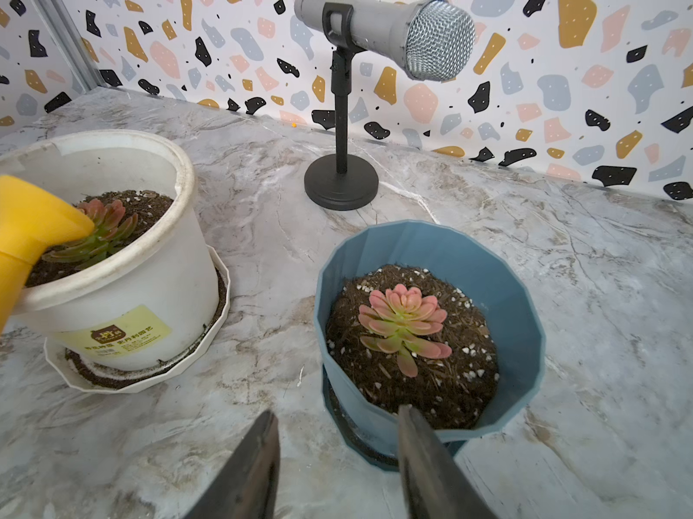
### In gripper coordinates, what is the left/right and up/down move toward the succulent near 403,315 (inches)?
Aligning the claw with the succulent near 403,315 in the end effector's frame takes 1.7 in to the right and 1.4 in down.

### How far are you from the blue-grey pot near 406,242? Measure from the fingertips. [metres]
I'd put it at 0.162 m.

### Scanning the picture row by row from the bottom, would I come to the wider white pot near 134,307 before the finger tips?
No.

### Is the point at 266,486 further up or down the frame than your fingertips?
In the frame, the point at 266,486 appears further down.

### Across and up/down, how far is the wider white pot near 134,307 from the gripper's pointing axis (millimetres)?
It's 148 mm to the left and 34 mm down in the gripper's frame.

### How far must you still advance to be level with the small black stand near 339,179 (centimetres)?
36.0 cm more.

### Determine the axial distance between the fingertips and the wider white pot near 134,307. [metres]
Approx. 0.107 m.

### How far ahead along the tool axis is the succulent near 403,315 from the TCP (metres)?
About 0.103 m, forward only.

